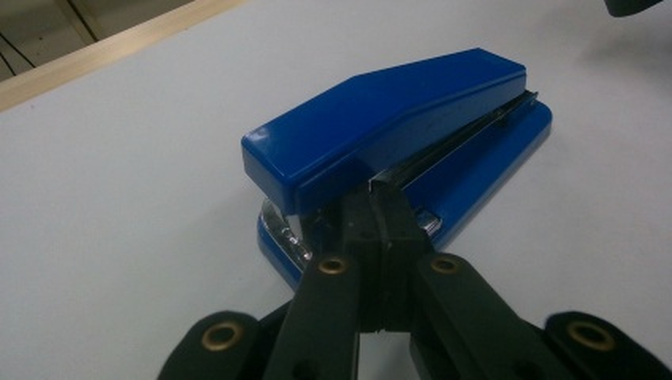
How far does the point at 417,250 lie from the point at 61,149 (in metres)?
0.200

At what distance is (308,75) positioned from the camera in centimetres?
20.5

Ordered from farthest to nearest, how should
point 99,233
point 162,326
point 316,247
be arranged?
1. point 99,233
2. point 162,326
3. point 316,247

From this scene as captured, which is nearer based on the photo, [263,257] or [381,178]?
[381,178]

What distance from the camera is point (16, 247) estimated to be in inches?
5.70

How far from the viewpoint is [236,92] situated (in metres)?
0.200

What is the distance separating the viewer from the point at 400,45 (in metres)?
0.216

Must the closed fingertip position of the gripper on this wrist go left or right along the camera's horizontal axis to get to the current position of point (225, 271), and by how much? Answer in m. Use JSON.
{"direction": "left", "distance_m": 0.051}

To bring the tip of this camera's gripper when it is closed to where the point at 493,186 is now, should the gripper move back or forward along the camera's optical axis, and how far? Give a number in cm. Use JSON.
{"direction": "forward", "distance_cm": 2.1}

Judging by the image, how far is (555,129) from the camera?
0.160 meters

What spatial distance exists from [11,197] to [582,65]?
30.1 cm

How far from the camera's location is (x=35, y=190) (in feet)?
0.541

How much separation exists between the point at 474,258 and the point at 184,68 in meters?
0.205

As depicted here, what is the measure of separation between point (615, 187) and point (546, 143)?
3.2 cm

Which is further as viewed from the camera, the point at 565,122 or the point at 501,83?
the point at 565,122

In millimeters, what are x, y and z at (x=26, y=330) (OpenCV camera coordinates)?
(-111, 50, 122)

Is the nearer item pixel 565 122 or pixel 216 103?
pixel 565 122

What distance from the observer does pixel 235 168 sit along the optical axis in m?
0.162

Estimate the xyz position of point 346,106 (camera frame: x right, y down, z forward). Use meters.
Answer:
(0.002, -0.021, 0.085)

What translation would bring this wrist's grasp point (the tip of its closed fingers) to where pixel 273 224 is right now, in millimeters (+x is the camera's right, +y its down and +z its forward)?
(-31, 4, 5)

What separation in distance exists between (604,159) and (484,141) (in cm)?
5.6

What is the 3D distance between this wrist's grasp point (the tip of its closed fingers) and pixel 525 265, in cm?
6.0

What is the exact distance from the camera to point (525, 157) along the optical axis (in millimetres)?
147

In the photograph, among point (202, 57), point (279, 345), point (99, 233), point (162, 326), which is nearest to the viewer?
point (279, 345)

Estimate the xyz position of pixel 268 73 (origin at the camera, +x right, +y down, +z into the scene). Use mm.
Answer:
(-41, -71, 209)

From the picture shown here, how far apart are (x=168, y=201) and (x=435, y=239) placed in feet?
0.378

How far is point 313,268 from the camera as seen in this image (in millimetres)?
68
